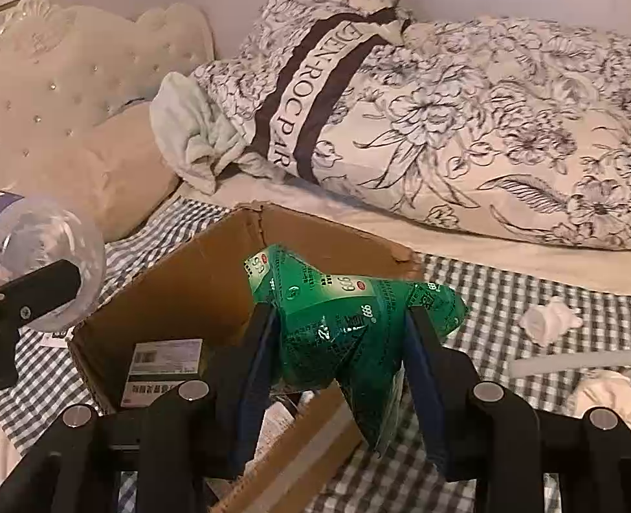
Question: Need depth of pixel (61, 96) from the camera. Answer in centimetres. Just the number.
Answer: 112.1

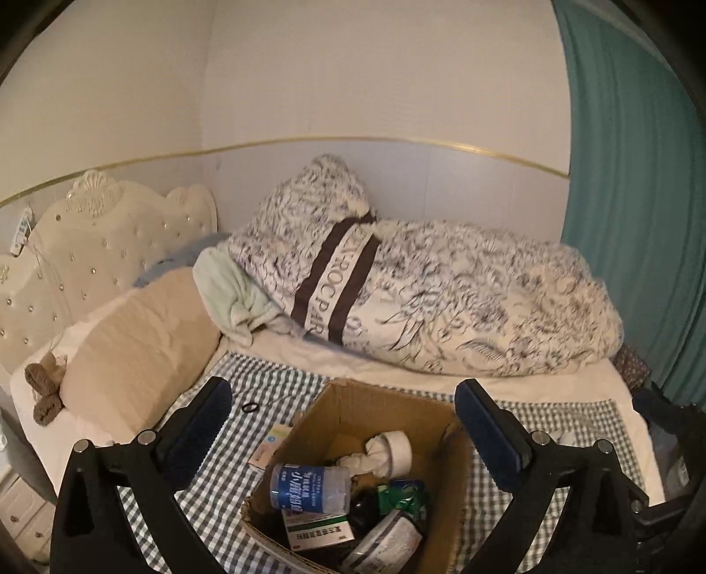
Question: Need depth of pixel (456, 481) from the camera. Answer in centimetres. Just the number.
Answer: 27.9

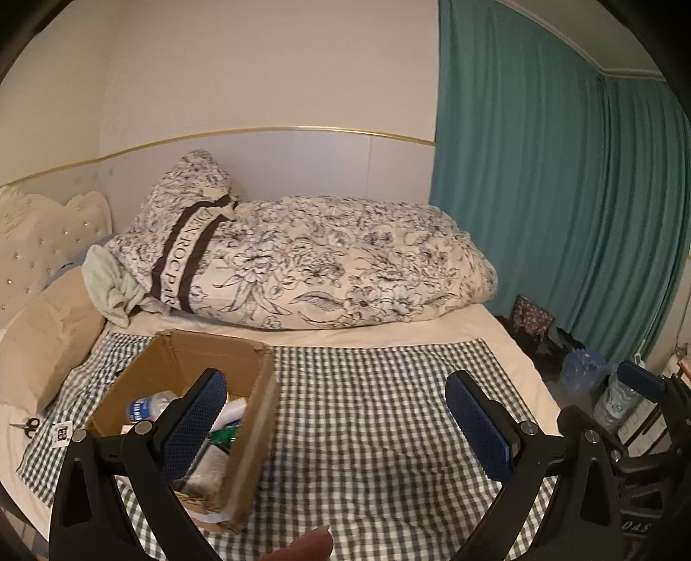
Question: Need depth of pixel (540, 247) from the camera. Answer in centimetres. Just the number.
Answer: 145.4

